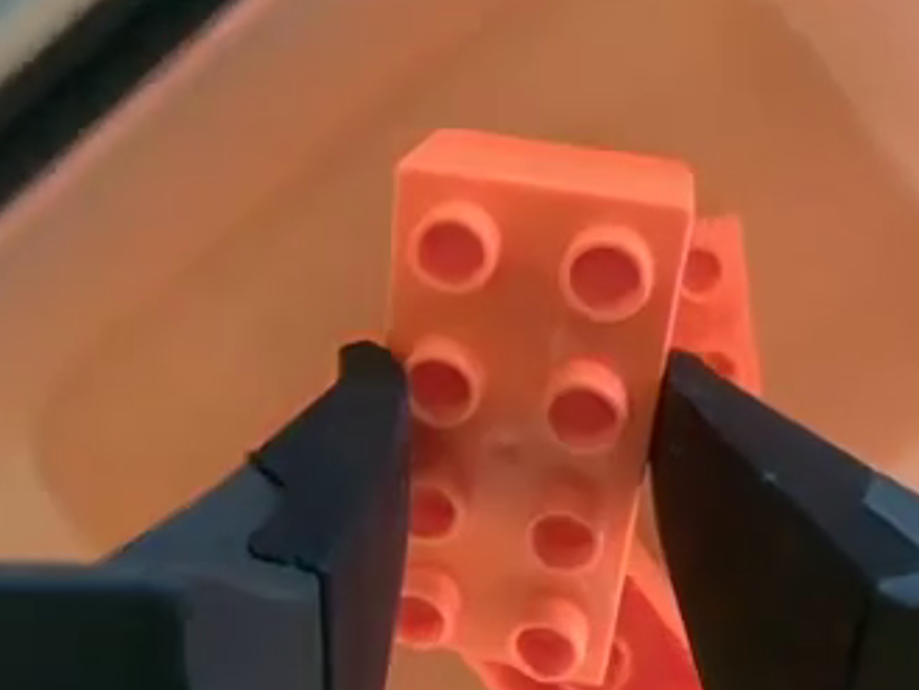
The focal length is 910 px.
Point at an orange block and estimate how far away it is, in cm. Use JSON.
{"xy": [526, 398], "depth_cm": 10.1}
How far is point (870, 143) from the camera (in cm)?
15.7
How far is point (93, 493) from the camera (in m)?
0.176
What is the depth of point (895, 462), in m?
0.163
